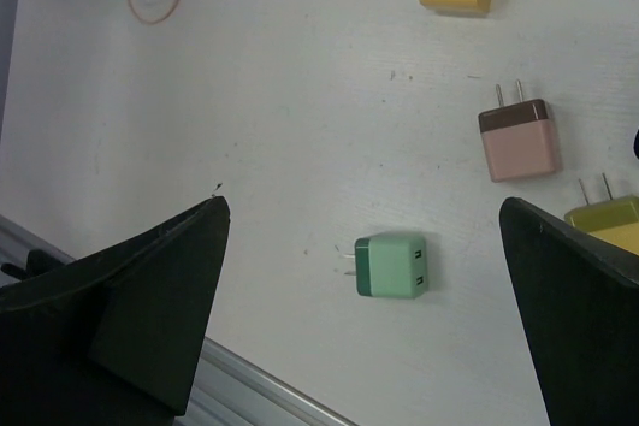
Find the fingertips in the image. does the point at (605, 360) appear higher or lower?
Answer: lower
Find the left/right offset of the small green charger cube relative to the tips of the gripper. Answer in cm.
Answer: right by 1.7cm
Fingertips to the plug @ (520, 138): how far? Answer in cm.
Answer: 16.0cm
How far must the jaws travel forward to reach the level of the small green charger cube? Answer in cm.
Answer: 6.6cm
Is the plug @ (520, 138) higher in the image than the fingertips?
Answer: yes
